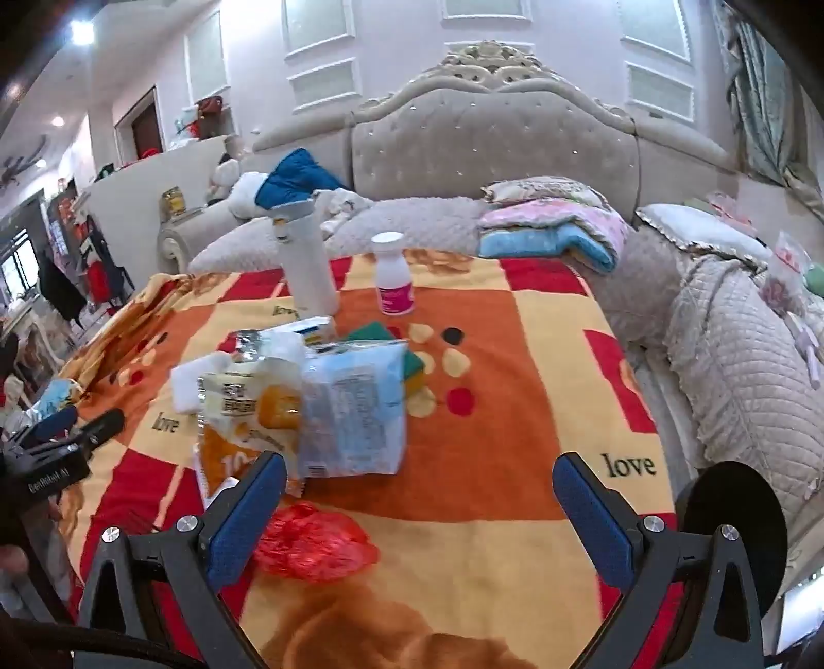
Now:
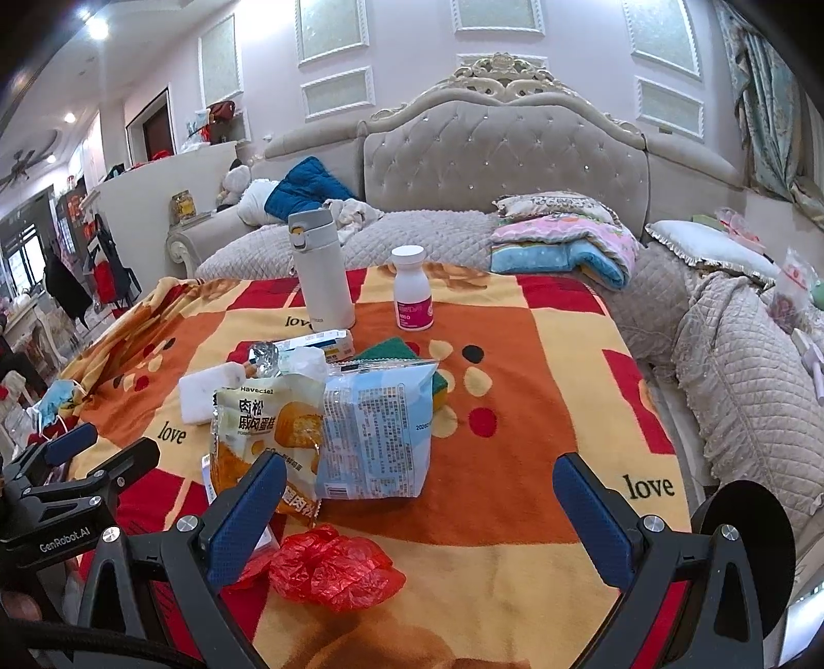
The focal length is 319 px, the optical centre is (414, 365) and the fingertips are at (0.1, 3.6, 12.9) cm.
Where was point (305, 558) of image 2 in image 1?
[285, 533]
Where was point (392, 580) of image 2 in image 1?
[367, 553]
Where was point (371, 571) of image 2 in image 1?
[346, 543]
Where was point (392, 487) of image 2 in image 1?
[368, 463]
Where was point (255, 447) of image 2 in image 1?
[239, 429]
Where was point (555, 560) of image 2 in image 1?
[534, 538]
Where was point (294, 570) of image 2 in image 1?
[274, 544]
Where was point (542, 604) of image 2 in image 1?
[520, 582]
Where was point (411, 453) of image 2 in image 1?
[384, 430]
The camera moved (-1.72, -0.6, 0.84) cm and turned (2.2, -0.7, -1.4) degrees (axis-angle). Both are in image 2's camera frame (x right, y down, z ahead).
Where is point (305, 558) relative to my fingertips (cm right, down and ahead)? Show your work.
Match in image 1: (285, 533)
Lens distortion: too large to triangulate
Depth by eye ≈ 16.0 cm
Right of the camera ≈ -6.7 cm
Down from the camera ≈ 11.8 cm
Offset = (right, down, depth) - fingertips = (-6.7, 11.8, 16.0) - (0.1, 3.6, 12.9) = (-6.8, 8.2, 3.1) cm
Between the fingers? no
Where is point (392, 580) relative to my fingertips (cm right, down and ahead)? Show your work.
Match in image 1: (367, 553)
Lens distortion: too large to triangulate
Depth by eye ≈ 15.6 cm
Right of the camera ≈ -1.3 cm
Down from the camera ≈ 12.7 cm
Offset = (right, down, depth) - fingertips = (-1.3, 12.7, 15.6) - (0.1, 3.6, 12.9) = (-1.4, 9.1, 2.7) cm
Between the fingers? no
